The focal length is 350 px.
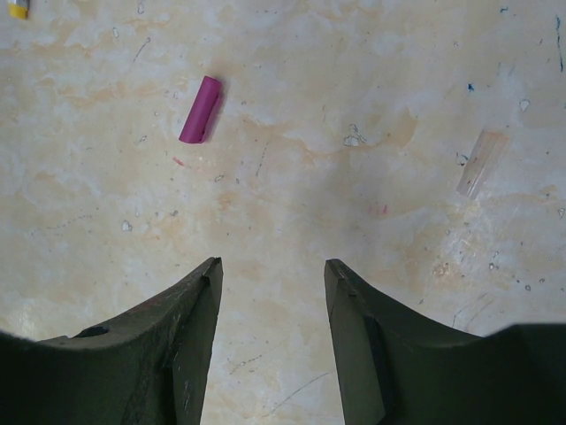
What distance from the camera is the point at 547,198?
17.1 centimetres

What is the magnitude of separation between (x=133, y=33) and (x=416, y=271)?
22.7 centimetres

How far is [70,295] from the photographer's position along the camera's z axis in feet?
0.934

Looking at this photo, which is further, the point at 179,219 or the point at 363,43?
the point at 179,219

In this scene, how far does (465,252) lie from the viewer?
187 mm

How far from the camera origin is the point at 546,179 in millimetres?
169

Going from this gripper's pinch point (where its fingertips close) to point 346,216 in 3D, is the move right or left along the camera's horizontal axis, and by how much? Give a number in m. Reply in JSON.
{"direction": "right", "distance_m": 0.041}

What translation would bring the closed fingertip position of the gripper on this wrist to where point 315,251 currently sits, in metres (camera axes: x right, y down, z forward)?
(0.024, 0.002, 0.064)

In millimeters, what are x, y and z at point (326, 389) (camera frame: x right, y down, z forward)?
(29, 117, 231)

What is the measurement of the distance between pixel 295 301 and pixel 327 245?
4.4 cm

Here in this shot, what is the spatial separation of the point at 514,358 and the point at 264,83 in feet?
0.625

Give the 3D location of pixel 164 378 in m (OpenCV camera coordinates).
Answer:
(-0.025, 0.034, 0.073)

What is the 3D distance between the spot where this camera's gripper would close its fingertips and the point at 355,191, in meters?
0.075

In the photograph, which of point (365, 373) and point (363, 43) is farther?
point (363, 43)

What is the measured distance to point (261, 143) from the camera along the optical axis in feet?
0.685

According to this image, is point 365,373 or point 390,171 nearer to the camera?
point 365,373

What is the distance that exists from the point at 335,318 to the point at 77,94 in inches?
9.23

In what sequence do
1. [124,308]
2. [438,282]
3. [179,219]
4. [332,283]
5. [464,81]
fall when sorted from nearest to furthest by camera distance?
[332,283], [464,81], [438,282], [179,219], [124,308]

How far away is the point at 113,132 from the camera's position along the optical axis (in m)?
0.238

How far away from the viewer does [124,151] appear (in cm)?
23.9

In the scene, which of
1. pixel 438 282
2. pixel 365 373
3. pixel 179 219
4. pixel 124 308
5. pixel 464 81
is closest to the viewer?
pixel 365 373

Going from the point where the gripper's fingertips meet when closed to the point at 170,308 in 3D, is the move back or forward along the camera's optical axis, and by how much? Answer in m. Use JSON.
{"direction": "back", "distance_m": 0.061}

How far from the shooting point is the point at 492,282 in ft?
0.613

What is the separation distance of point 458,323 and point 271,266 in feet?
0.377

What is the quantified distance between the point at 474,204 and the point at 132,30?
0.229 m

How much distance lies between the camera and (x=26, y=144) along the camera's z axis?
26.3cm

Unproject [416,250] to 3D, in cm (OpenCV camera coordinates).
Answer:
(7.6, 2.0, 19.5)
